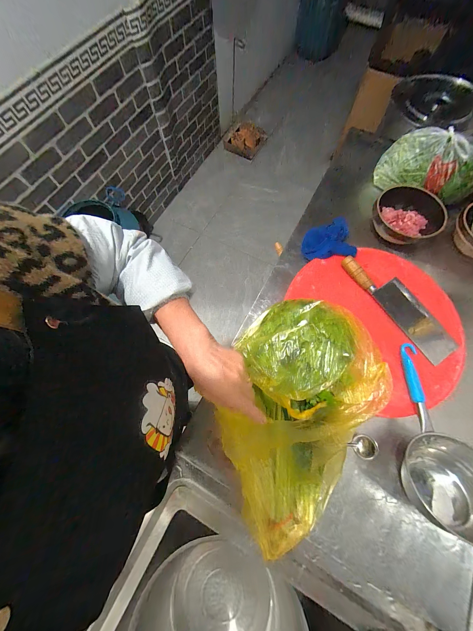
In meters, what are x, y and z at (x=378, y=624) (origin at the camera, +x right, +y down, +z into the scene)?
(0.253, 0.551, 0.392)

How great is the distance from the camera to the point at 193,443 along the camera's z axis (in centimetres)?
49.5

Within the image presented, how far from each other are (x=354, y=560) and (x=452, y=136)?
3.201ft

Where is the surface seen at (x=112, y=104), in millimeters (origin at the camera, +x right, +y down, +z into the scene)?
(-580, -989, 1028)

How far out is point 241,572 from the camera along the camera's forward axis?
59.0cm

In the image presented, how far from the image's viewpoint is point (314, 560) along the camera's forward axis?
422mm

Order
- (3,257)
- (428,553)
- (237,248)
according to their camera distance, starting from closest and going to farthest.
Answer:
(3,257) → (428,553) → (237,248)

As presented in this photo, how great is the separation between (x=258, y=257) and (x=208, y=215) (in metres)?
0.458

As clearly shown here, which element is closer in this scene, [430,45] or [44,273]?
[44,273]

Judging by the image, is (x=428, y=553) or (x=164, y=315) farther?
(x=428, y=553)

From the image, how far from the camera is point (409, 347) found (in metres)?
0.477

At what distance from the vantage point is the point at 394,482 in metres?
0.451

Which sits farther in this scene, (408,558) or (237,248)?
(237,248)

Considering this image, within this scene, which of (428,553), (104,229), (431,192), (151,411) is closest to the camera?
(151,411)

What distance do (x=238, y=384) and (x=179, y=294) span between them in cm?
15.6

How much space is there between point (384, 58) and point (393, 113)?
0.873m

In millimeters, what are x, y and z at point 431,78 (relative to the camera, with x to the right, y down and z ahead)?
(955, -1161, 1077)

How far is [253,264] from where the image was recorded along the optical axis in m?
1.485

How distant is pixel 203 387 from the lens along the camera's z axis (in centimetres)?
30.7

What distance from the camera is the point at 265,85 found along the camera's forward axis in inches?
55.07

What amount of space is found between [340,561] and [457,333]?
1.742 feet

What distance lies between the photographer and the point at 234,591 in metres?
0.589

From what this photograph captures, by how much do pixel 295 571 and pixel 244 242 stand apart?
1.499 metres
